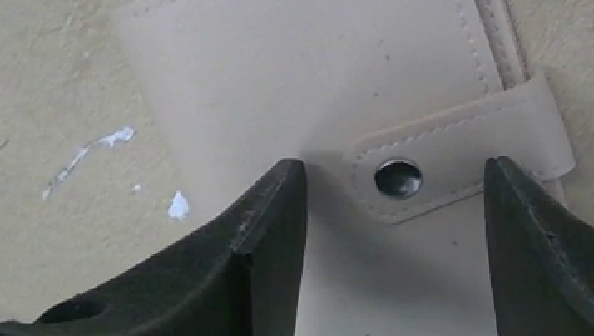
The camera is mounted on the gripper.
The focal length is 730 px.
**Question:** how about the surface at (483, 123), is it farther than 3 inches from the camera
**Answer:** yep

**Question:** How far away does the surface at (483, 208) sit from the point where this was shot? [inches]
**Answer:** 6.4

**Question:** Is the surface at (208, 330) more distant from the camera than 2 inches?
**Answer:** yep

